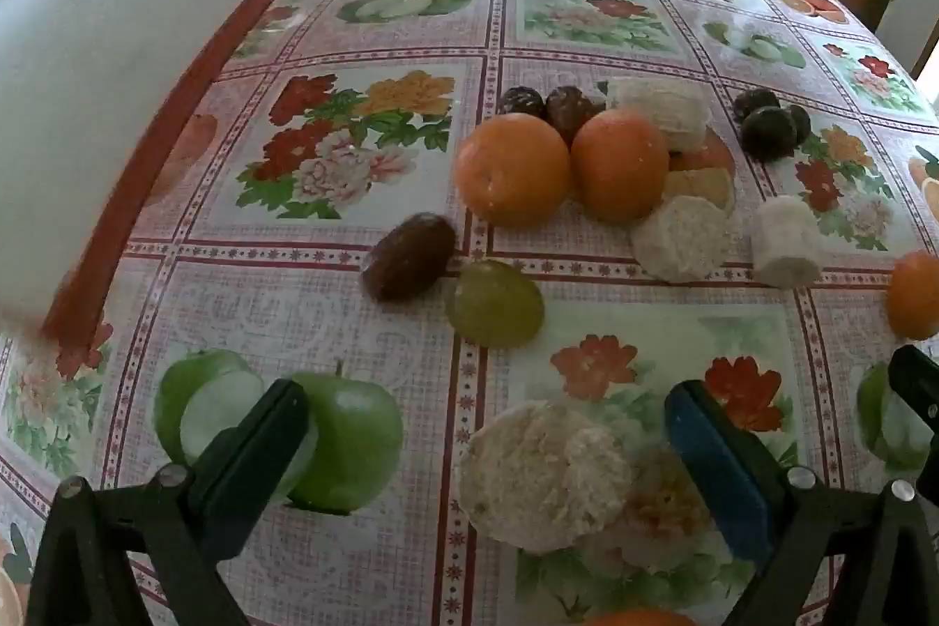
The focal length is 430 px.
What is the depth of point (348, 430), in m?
0.107
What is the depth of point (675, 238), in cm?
11.4
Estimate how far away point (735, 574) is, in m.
0.080
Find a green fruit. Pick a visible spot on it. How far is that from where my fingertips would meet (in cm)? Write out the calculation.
Where the fingertips would meet: pixel (485, 371), depth ~ 13.1 cm
Green fruit: pixel (494, 307), depth ~ 10.9 cm
Ahead = object depth - fingertip depth = 10.9 - 13.1 = -2.2 cm
Right of the fingertips ~ 0.2 cm
Down from the fingertips ~ -2.3 cm
Distance = sqrt(ahead**2 + right**2 + down**2) = sqrt((-2.2)**2 + 0.2**2 + (-2.3)**2) = 3.2 cm
